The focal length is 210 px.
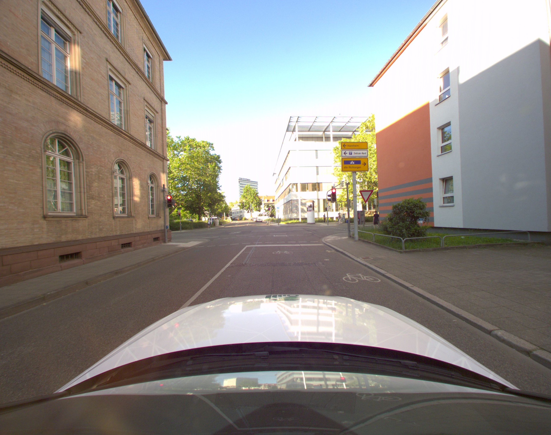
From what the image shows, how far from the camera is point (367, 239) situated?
10603 mm

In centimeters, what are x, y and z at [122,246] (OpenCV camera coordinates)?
(-768, 146, 1008)

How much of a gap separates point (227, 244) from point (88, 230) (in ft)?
21.2

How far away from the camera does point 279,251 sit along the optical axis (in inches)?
368

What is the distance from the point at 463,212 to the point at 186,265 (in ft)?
41.9

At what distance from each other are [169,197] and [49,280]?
8.94 m

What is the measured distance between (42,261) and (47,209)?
1571 millimetres

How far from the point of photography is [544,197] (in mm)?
7237

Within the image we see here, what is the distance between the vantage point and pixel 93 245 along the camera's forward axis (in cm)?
811

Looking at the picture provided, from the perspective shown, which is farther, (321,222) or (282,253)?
(321,222)

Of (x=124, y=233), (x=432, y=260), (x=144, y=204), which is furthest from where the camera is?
(x=144, y=204)

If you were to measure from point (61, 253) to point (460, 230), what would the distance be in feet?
55.1

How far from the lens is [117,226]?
31.6ft

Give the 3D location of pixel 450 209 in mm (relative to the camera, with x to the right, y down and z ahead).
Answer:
(8960, -366, 10778)

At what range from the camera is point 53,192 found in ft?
23.0

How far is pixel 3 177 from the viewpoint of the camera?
535cm

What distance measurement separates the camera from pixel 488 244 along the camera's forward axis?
24.4ft

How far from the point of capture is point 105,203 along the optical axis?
8927mm

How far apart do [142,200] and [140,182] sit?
3.39 feet

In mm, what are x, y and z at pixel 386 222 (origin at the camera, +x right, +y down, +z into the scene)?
(5066, 288, 9775)

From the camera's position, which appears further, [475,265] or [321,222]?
[321,222]

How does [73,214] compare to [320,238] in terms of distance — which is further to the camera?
[320,238]

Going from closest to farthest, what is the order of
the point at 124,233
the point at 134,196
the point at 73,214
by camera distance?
the point at 73,214
the point at 124,233
the point at 134,196
